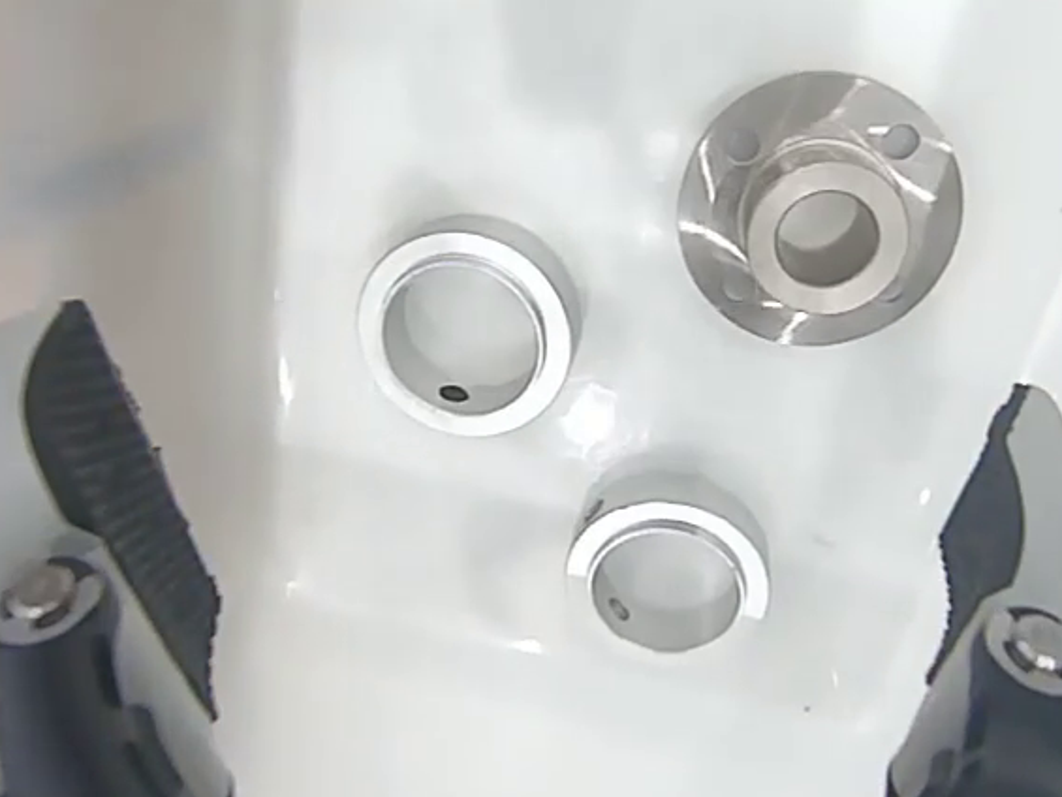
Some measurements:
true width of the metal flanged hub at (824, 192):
5.5cm
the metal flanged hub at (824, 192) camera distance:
16.5cm
